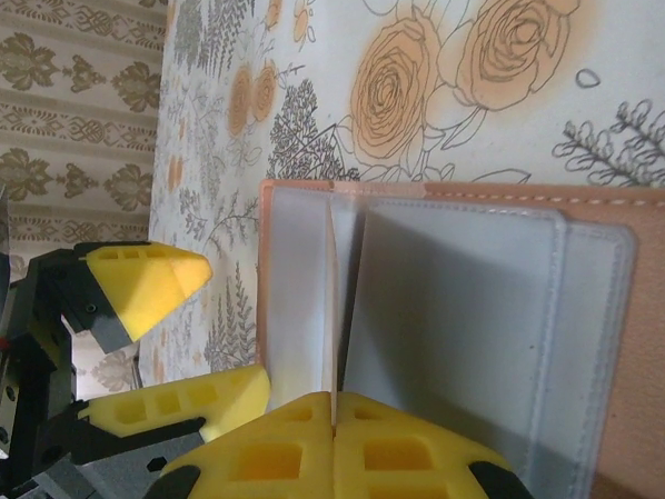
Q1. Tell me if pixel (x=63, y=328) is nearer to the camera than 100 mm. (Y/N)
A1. N.

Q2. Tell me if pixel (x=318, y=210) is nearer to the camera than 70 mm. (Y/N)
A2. N.

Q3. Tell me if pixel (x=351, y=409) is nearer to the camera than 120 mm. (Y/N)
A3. Y.

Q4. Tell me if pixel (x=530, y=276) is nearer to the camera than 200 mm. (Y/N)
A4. Y.

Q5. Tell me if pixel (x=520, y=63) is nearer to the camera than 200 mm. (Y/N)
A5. Y.

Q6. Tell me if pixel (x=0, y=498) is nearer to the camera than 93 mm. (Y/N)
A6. N.

